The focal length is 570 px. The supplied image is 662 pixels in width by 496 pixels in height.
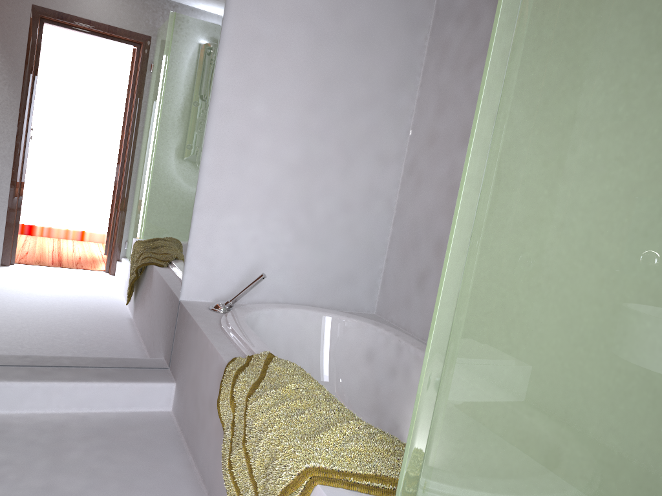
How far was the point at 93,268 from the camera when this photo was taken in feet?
7.92

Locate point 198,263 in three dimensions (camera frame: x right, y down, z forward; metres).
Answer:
(-0.61, 0.07, 2.62)

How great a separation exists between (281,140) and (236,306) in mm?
808

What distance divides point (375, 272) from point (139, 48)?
5.09ft

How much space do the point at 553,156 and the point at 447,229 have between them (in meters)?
1.79

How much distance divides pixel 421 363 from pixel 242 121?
1.32 meters

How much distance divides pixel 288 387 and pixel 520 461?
88 cm

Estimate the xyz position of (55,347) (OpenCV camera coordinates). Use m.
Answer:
(-1.16, 0.42, 2.40)

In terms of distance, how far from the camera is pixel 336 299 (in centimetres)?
297

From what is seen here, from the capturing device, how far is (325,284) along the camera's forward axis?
2926mm

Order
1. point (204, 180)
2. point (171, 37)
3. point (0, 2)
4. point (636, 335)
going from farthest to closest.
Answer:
point (204, 180) → point (171, 37) → point (0, 2) → point (636, 335)

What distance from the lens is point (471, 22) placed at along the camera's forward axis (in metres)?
2.63

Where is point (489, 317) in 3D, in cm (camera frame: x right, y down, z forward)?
(25, 11, 92)

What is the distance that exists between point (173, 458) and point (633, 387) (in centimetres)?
181

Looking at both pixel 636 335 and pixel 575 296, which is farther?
pixel 575 296

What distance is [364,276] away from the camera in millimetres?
3020

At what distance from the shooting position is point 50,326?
2381 mm

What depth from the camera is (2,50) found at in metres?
2.14

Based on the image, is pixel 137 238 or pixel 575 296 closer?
pixel 575 296

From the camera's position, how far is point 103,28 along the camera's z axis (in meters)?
2.27

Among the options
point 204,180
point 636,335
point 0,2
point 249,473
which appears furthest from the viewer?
point 204,180

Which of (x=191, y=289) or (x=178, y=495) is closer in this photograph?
(x=178, y=495)

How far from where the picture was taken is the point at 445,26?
9.21ft
